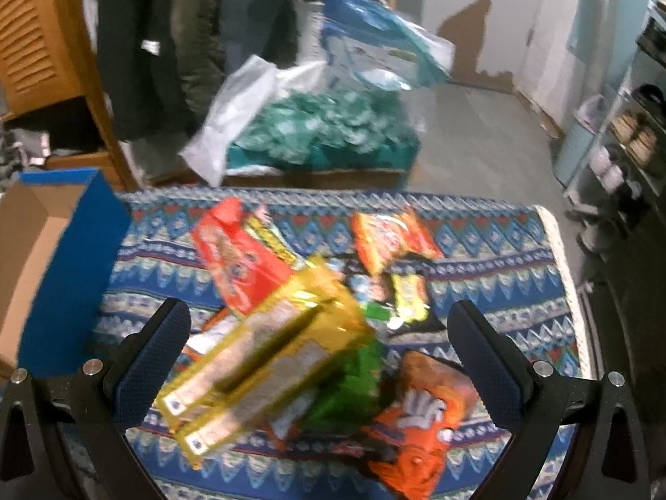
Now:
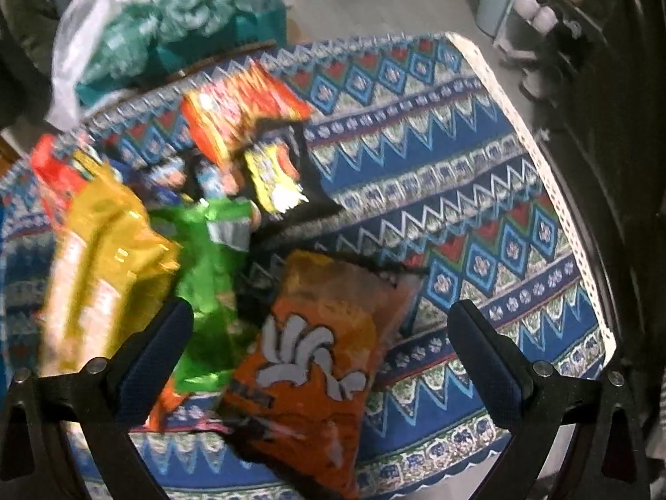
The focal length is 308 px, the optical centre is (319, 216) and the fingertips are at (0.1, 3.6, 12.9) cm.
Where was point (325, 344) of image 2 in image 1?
[441, 408]
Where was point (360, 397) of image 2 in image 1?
[448, 445]
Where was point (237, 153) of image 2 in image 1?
[386, 272]
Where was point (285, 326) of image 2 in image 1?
[419, 394]
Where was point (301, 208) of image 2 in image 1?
[422, 322]
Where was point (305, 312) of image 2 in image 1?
[429, 389]
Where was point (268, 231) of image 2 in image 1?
[395, 333]
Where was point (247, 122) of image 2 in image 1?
[400, 252]
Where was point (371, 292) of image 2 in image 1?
[464, 385]
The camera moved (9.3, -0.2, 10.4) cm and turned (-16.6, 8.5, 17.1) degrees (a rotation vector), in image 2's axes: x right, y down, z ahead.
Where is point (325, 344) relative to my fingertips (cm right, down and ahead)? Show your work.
Same point in image 1: (441, 408)
Lens distortion: too large to triangulate
Depth by eye ≈ 13.9 cm
Right of the camera ≈ 0.3 cm
Down from the camera ≈ 6.2 cm
From the fingertips = (right, down, depth) - fingertips = (0.3, 6.2, 13.9) - (0.1, 3.6, 12.9) = (0.2, 2.6, 1.0) cm
Between the fingers? no
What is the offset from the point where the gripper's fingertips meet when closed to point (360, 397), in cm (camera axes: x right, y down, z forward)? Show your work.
Same point in image 1: (448, 445)
Lens distortion: too large to triangulate
Depth by eye ≈ 13.4 cm
Right of the camera ≈ 2.1 cm
Down from the camera ≈ 9.1 cm
From the fingertips = (right, down, depth) - fingertips = (2.1, 9.1, 13.4) - (0.1, 3.6, 12.9) = (2.0, 5.5, 0.5) cm
Between the fingers? no
